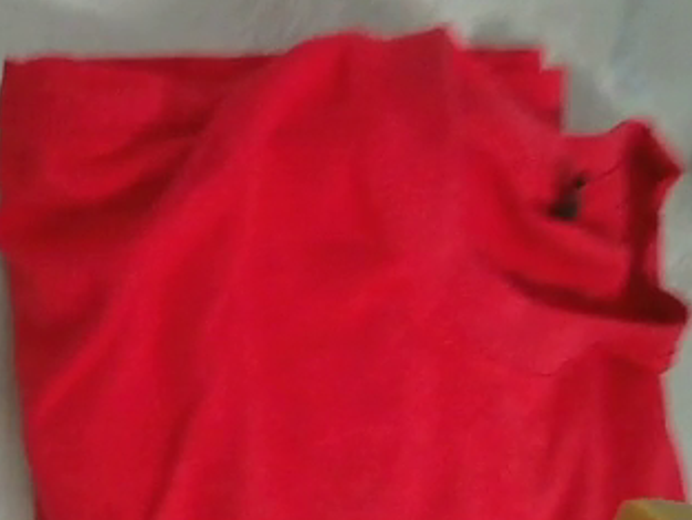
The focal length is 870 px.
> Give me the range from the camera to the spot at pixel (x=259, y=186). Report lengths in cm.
18.1
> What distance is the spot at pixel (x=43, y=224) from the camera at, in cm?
15.6
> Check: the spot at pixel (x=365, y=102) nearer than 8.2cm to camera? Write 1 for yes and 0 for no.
0
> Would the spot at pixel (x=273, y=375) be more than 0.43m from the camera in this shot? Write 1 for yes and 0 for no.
0
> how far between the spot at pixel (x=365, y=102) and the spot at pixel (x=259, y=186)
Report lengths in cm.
3.6
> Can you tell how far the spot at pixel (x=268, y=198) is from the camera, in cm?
18.4
